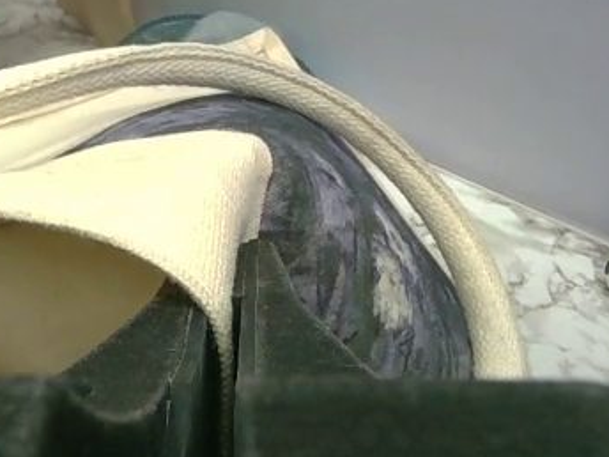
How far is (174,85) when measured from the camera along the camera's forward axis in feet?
0.611

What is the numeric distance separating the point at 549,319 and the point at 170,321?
2.219 feet

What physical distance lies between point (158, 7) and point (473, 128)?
0.426 metres

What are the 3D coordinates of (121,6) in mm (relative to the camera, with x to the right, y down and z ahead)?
(-219, -265, 801)

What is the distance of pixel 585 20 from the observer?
0.598 metres

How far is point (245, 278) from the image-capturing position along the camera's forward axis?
117 mm

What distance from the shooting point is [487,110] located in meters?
0.730

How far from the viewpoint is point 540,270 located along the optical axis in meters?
0.751

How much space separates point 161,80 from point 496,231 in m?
0.644

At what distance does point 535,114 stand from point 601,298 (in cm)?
20.1

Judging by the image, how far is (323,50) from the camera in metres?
0.783

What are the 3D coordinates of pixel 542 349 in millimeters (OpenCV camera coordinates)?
(230, 116, 701)

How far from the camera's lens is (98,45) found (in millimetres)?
925

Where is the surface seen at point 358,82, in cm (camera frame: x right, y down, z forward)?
(6.2, -16.8, 79.4)

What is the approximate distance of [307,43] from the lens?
78.9 cm

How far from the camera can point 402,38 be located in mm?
712

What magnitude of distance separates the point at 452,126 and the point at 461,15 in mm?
148
